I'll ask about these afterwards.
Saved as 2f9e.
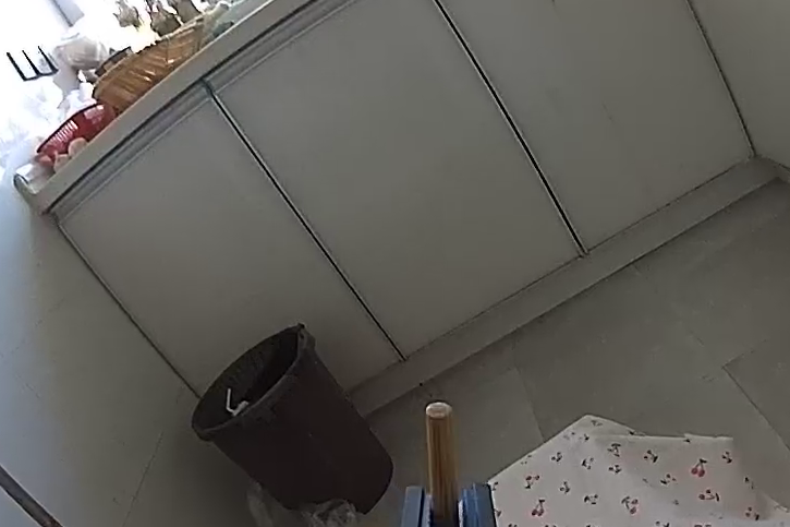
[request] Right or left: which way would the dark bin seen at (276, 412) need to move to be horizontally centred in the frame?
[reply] Right
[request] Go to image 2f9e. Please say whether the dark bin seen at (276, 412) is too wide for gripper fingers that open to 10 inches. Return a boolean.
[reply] False
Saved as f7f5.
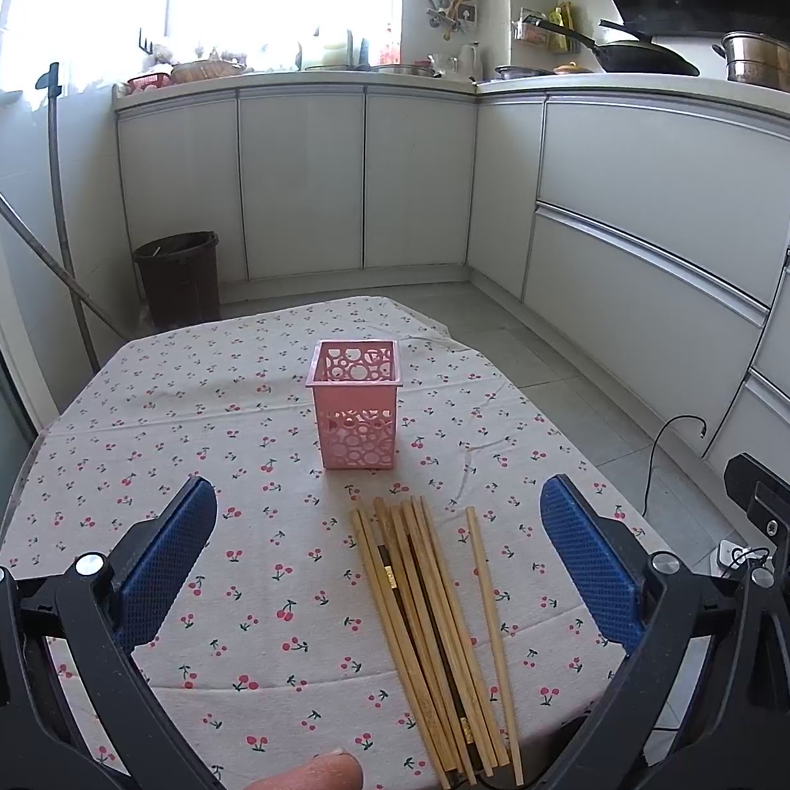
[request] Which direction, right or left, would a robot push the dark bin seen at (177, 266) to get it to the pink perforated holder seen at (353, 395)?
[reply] Right
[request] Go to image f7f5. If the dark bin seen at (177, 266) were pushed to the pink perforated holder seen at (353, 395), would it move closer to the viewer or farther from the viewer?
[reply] Closer
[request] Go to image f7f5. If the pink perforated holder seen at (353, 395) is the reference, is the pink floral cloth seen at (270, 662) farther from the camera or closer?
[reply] Closer
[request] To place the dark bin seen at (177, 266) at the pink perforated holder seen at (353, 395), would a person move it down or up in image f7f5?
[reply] Down
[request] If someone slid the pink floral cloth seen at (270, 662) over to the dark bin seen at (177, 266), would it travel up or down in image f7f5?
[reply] Up
